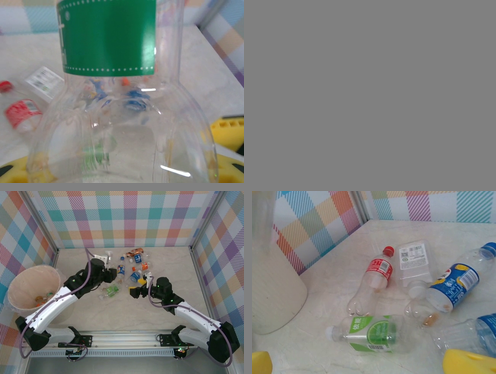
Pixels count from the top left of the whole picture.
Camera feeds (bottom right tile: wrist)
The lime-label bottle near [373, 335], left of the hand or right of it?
right
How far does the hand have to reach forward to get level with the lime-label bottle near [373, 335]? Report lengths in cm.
16.2 centimetres
